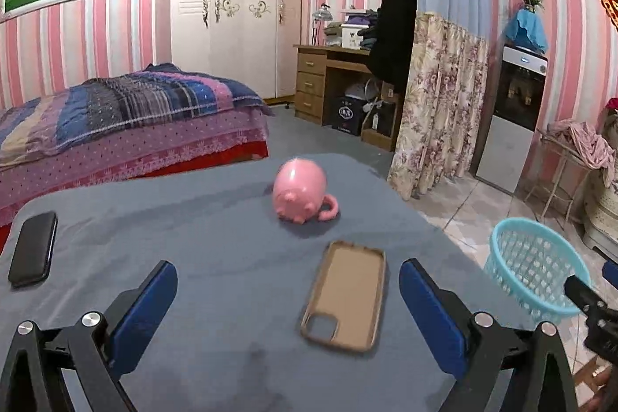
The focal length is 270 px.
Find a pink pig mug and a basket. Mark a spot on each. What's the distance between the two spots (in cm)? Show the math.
Pink pig mug: at (299, 194), depth ≈ 36.7 cm
Basket: at (515, 241), depth ≈ 40.0 cm
Difference across the image ≈ 46.1 cm
Depth difference = 40.0 - 36.7 = 3.3 cm
Total distance = √(difference across the image² + depth difference²) = √(46.1² + 3.3²) = 46.2 cm
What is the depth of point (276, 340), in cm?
23.3
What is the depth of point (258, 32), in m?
2.576
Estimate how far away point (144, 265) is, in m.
0.300
